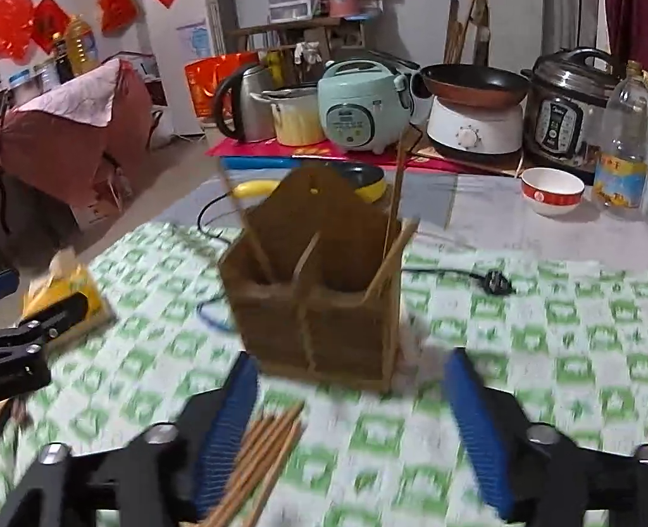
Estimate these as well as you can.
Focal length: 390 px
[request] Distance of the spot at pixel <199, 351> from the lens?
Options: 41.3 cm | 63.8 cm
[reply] 41.3 cm
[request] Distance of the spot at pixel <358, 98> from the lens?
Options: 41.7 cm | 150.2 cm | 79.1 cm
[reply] 79.1 cm
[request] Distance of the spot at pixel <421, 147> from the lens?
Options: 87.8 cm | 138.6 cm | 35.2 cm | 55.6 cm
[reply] 87.8 cm
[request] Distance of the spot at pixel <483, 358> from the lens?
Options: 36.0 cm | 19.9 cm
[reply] 36.0 cm
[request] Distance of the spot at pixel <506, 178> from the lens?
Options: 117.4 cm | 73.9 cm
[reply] 73.9 cm
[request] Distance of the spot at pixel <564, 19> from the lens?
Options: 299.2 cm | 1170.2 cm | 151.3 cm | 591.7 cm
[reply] 151.3 cm
